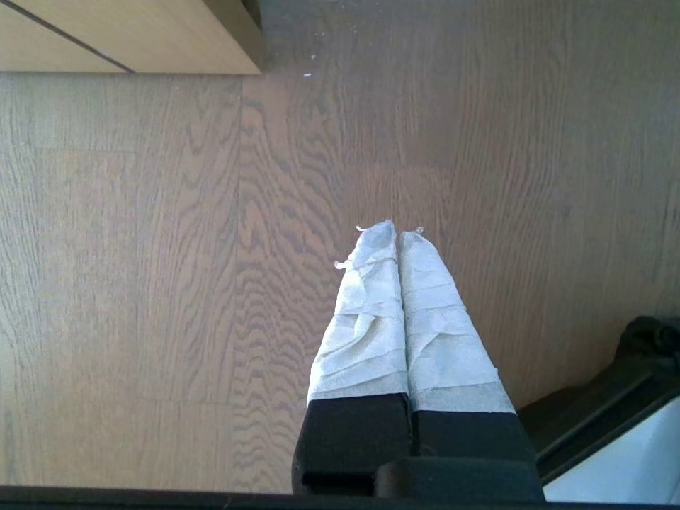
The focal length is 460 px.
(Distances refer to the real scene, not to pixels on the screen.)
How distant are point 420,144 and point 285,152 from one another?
0.558 ft

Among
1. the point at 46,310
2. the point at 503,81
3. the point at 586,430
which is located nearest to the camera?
the point at 586,430

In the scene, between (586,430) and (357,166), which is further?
(357,166)

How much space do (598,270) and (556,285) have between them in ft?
0.182

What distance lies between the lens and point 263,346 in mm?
616

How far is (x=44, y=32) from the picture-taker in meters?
0.436

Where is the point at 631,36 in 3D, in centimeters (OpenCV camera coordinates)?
(35.1, -26.3, 55.1)

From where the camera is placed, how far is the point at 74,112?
59.4 cm

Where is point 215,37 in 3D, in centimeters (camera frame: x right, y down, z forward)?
(-11.7, -20.6, 44.1)

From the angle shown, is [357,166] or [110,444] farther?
[110,444]

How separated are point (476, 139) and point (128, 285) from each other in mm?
488

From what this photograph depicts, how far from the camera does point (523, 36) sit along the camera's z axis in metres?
0.558

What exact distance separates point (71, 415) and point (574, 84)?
0.793m

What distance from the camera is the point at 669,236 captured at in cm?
57.3

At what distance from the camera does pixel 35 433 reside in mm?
652

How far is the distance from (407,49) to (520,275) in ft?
1.033

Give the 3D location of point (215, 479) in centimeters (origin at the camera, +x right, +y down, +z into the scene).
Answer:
(-17.4, 31.5, 64.5)

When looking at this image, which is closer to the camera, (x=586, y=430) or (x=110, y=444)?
(x=586, y=430)

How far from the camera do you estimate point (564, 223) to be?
57.8cm

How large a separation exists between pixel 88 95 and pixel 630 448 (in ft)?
2.257

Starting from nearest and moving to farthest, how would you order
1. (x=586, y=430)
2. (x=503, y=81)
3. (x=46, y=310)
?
(x=586, y=430)
(x=503, y=81)
(x=46, y=310)

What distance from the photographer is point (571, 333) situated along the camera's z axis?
0.593 m

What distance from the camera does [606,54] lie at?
1.820ft
